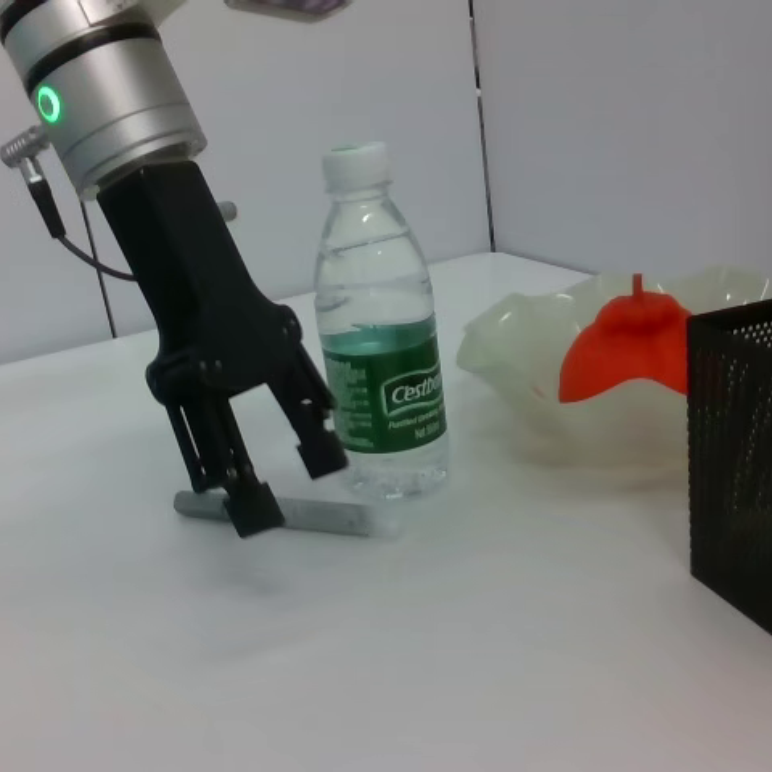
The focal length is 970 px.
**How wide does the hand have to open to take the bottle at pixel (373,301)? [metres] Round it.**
0.06

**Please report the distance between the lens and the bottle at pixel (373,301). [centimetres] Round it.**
47

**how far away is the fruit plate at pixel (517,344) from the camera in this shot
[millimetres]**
593

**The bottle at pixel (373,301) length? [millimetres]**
177

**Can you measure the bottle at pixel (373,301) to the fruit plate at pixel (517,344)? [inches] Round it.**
6

